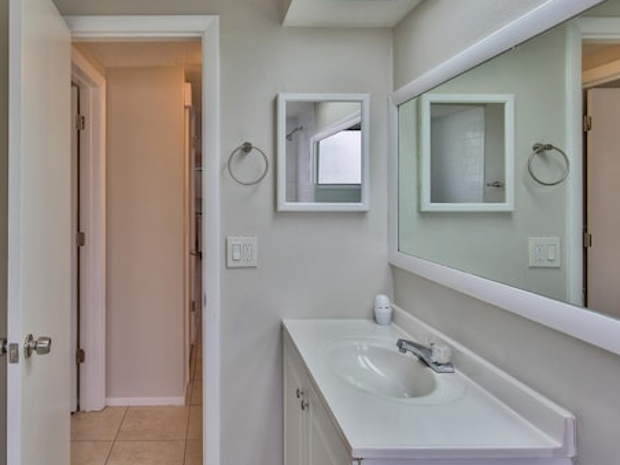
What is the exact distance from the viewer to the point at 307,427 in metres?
1.29

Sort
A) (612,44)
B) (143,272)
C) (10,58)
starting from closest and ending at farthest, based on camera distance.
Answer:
(612,44) → (10,58) → (143,272)

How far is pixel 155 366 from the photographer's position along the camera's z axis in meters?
2.59

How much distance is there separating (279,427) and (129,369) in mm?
1361

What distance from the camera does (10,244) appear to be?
1.06 m

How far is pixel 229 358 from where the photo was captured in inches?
65.9

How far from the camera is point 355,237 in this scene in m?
1.75

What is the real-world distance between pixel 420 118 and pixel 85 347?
238 cm

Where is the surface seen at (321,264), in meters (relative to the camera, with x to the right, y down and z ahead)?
(0.04, 0.13, 1.73)

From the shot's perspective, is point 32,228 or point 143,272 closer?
point 32,228

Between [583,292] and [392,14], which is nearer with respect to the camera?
[583,292]

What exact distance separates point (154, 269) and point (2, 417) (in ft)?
4.28

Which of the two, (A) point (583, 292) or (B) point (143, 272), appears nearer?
(A) point (583, 292)

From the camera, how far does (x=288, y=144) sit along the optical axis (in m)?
1.65

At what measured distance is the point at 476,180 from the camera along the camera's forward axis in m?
1.24

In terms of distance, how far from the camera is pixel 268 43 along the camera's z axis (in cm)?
164

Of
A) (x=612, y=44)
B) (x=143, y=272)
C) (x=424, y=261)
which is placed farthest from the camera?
(x=143, y=272)

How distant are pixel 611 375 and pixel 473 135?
2.35ft

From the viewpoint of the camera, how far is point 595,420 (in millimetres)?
872

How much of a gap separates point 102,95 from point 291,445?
2.24 metres

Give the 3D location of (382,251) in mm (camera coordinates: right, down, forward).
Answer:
(307, 82, 1766)

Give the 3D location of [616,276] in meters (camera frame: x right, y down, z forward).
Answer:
(0.57, 0.08, 0.80)

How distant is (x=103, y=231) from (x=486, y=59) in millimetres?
2283
